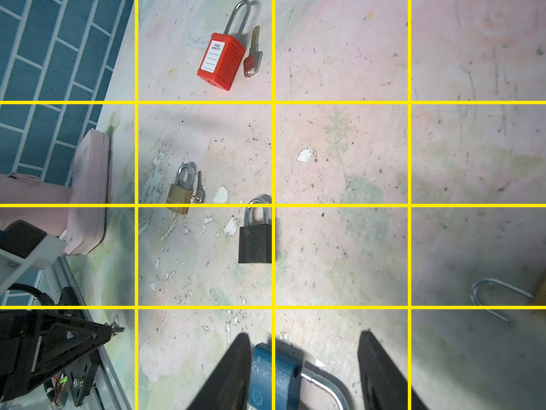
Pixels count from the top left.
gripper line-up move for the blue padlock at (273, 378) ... 1.7 centimeters to the left, 7.5 centimeters down
